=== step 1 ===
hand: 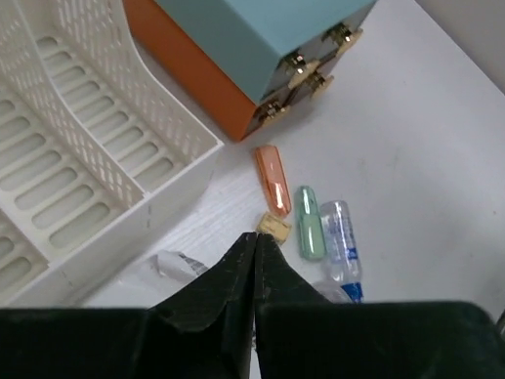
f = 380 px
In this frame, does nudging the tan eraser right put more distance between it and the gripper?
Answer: yes
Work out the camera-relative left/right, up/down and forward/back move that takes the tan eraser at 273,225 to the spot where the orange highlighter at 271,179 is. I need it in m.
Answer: left by 0.002 m; up by 0.050 m; forward by 0.021 m
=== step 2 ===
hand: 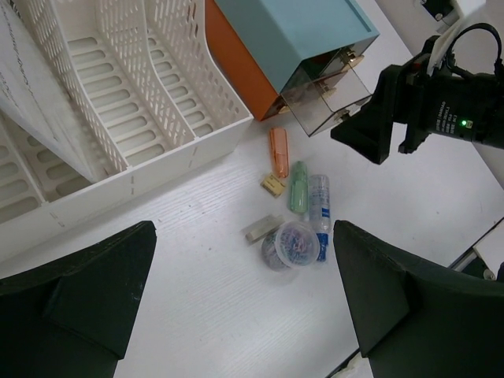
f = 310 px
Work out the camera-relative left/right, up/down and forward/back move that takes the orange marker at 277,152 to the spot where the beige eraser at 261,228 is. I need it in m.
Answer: left by 0.026 m; down by 0.111 m; back by 0.056 m
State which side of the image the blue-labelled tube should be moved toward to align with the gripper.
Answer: left
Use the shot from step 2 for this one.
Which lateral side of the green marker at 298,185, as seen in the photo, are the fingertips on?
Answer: left
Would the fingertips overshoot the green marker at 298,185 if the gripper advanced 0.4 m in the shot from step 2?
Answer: yes
